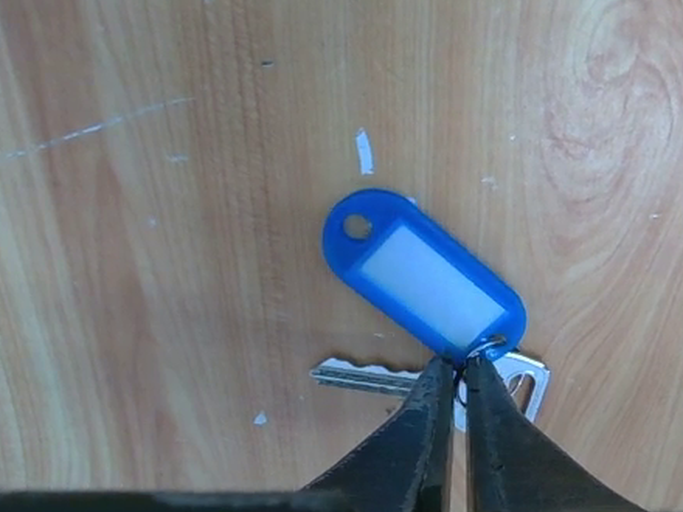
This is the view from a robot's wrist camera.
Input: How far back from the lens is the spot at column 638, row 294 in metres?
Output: 0.138m
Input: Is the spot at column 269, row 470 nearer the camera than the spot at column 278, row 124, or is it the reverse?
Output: The spot at column 278, row 124
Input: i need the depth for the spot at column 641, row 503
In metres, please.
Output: 0.166m
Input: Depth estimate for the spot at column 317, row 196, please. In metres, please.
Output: 0.136m
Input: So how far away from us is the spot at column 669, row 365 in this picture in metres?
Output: 0.146m
